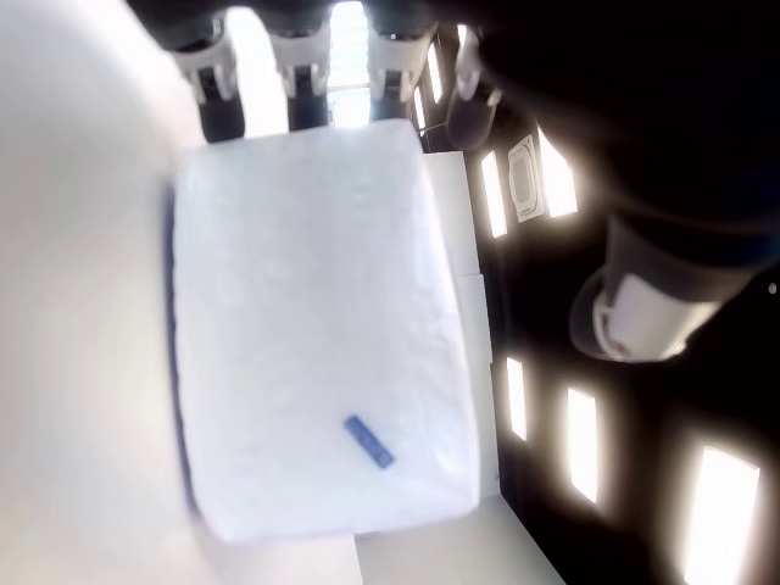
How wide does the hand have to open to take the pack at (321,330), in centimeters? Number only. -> 6.5
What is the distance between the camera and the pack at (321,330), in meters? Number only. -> 0.111
